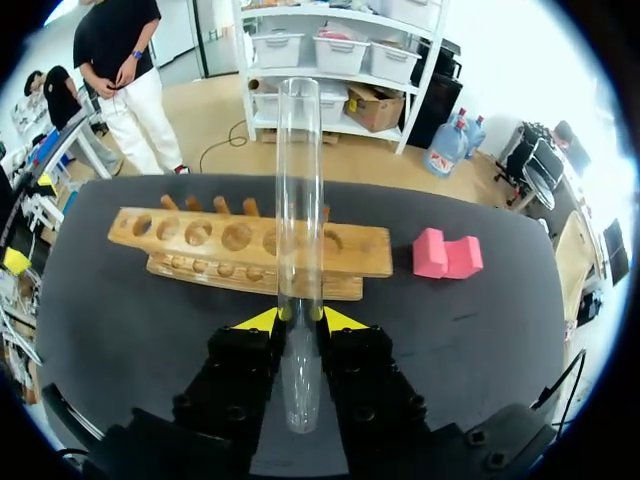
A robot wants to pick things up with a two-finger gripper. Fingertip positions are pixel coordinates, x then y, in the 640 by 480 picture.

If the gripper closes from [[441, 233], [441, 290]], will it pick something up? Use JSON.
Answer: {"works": true}

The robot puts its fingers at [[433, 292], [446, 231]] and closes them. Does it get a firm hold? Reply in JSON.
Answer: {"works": true}

